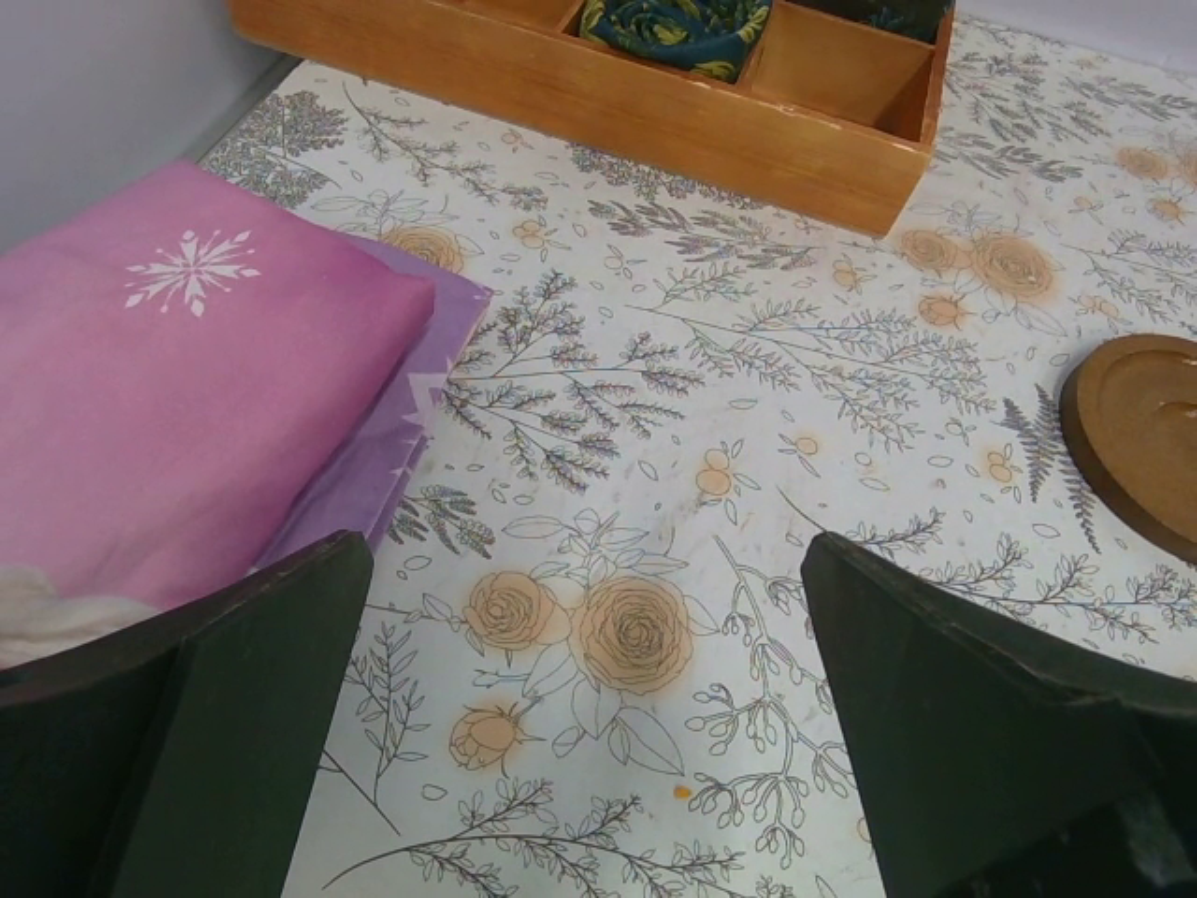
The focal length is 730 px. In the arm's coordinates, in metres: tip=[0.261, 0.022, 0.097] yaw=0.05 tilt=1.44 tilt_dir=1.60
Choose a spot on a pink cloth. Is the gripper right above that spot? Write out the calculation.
Pink cloth: pixel (197, 341)
Spot straight below the gripper: (557, 674)
Gap right in the image ≈ -0.114 m
Gap up in the image ≈ 0.082 m
Image right, in the arm's axes = (cos(yaw), sin(yaw)) = (cos(0.05), sin(0.05)) = (0.999, 0.050)
Image up, in the arm's axes = (-sin(yaw), cos(yaw)) = (-0.050, 0.999)
Move = gap right · image right + gap up · image up = -0.114 · (0.999, 0.050) + 0.082 · (-0.050, 0.999) = (-0.118, 0.076) m
Goal = tip + move = (0.261, 0.022) + (-0.118, 0.076) = (0.143, 0.098) m
Length of the move = √((-0.118)² + 0.076²) = 0.140 m
Lined up (within 0.02 m)? 0.140 ≥ 0.02, so no
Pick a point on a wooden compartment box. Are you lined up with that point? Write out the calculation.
Wooden compartment box: pixel (820, 131)
Spot straight below the gripper: (557, 674)
Gap right in the image ≈ 0.104 m
Gap up in the image ≈ 0.222 m
Image right, in the arm's axes = (cos(yaw), sin(yaw)) = (cos(0.05), sin(0.05)) = (0.999, 0.050)
Image up, in the arm's axes = (-sin(yaw), cos(yaw)) = (-0.050, 0.999)
Move = gap right · image right + gap up · image up = 0.104 · (0.999, 0.050) + 0.222 · (-0.050, 0.999) = (0.093, 0.227) m
Goal = tip + move = (0.261, 0.022) + (0.093, 0.227) = (0.354, 0.249) m
Length of the move = √(0.093² + 0.227²) = 0.245 m
Lined up (within 0.02 m)? 0.245 ≥ 0.02, so no
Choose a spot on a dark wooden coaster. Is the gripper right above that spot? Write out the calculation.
Dark wooden coaster: pixel (1128, 403)
Spot straight below the gripper: (557, 674)
Gap right in the image ≈ 0.233 m
Gap up in the image ≈ 0.113 m
Image right, in the arm's axes = (cos(yaw), sin(yaw)) = (cos(0.05), sin(0.05)) = (0.999, 0.050)
Image up, in the arm's axes = (-sin(yaw), cos(yaw)) = (-0.050, 0.999)
Move = gap right · image right + gap up · image up = 0.233 · (0.999, 0.050) + 0.113 · (-0.050, 0.999) = (0.227, 0.125) m
Goal = tip + move = (0.261, 0.022) + (0.227, 0.125) = (0.488, 0.147) m
Length of the move = √(0.227² + 0.125²) = 0.259 m
Lined up (within 0.02 m)? 0.259 ≥ 0.02, so no
